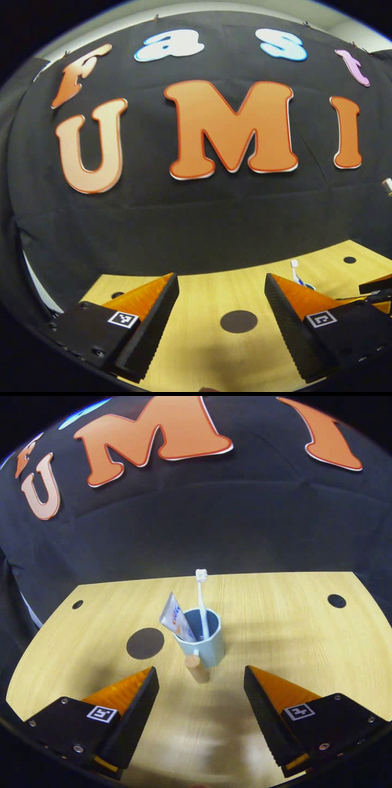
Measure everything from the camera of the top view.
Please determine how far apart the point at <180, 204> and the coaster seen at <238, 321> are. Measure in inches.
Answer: 17.5 in
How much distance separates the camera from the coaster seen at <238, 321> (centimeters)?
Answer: 37.1 cm
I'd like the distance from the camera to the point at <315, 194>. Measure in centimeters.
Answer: 51.9 cm
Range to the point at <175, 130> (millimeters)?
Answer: 465 mm
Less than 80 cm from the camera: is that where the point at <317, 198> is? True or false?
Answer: true
